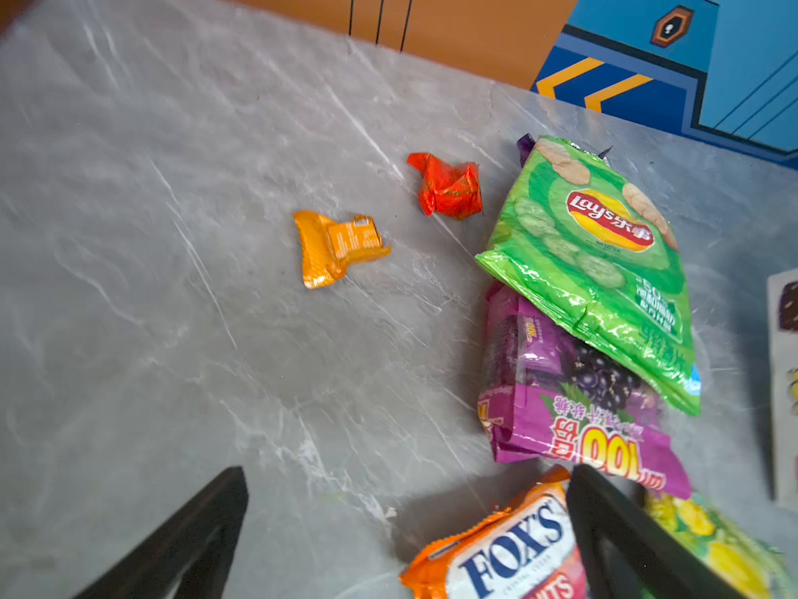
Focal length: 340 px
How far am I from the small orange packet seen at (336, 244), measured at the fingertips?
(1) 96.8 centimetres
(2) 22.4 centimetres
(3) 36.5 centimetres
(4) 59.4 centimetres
2
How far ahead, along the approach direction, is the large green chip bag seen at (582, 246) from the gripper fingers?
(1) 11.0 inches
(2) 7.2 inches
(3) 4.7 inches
2
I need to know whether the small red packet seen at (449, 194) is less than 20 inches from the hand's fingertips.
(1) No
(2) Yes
2
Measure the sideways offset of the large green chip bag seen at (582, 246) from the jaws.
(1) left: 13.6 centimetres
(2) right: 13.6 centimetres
2
